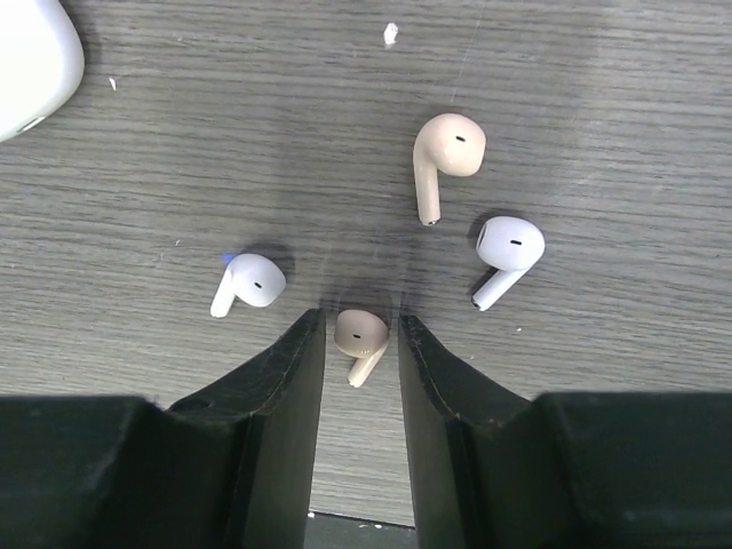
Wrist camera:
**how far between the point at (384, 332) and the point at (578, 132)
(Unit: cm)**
8.1

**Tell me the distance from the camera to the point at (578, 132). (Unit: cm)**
11.8

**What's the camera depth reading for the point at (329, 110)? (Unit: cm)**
12.3

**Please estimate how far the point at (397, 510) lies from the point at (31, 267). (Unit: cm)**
17.2

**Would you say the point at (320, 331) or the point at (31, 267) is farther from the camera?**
point at (31, 267)

